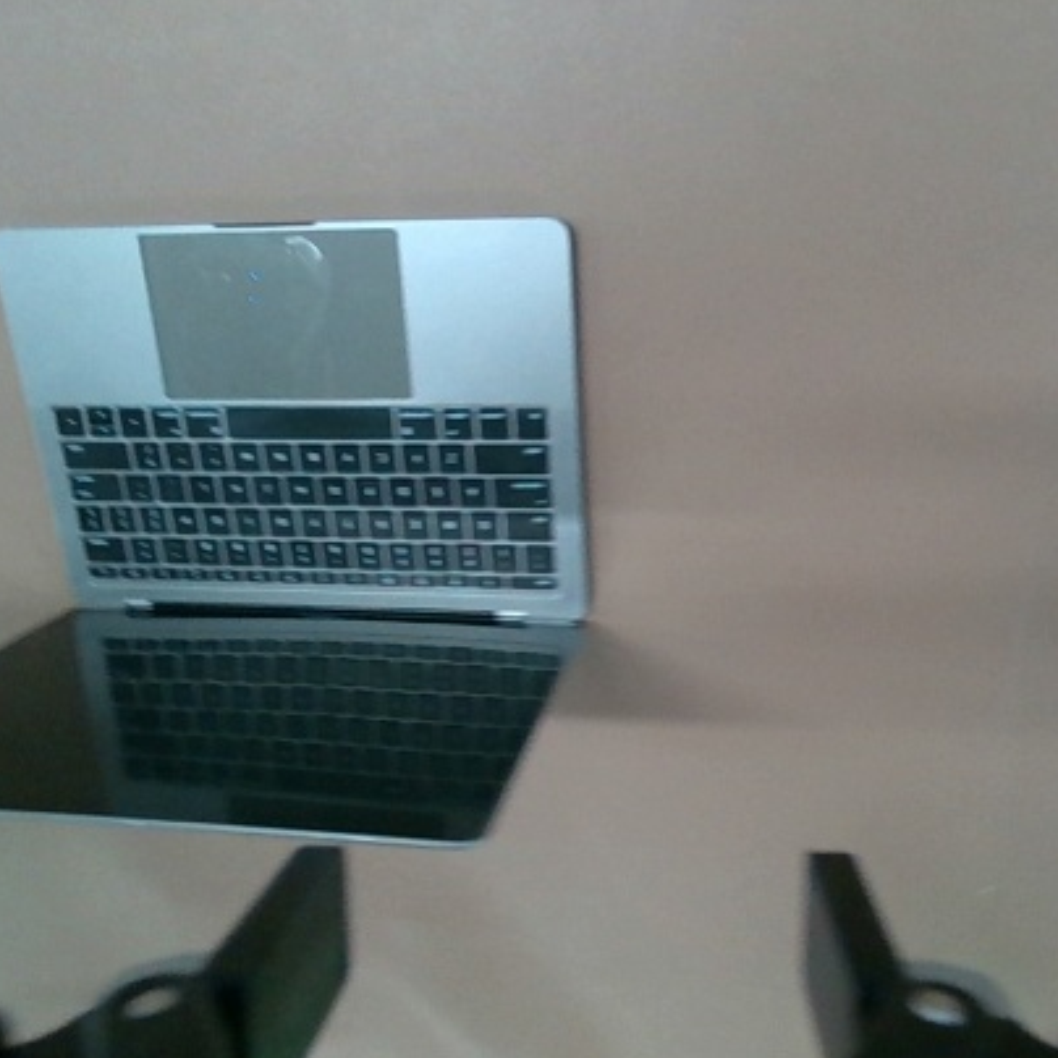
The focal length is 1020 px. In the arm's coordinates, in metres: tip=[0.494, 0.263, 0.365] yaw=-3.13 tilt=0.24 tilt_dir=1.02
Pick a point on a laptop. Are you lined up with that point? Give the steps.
Laptop: pixel (307, 425)
Spot straight below the gripper: (712, 413)
Offset right in the picture ~ -0.211 m
Offset up in the picture ~ -0.007 m
Picture right, in the arm's axes = (cos(yaw), sin(yaw)) = (cos(-3.13), sin(-3.13)) = (-1.000, -0.012)
Picture up, in the arm's axes = (-sin(yaw), cos(yaw)) = (0.012, -1.000)
Move = offset right * picture right + offset up * picture up = -0.211 * (-1.000, -0.012) + (-0.007) * (0.012, -1.000) = (0.211, 0.010) m
Target = tip + move = (0.494, 0.263) + (0.211, 0.010) = (0.705, 0.273) m
Distance to move = sqrt(0.211**2 + 0.010**2) = 0.211 m
Lined up (within 0.02 m)? 0.211 >= 0.02, so no
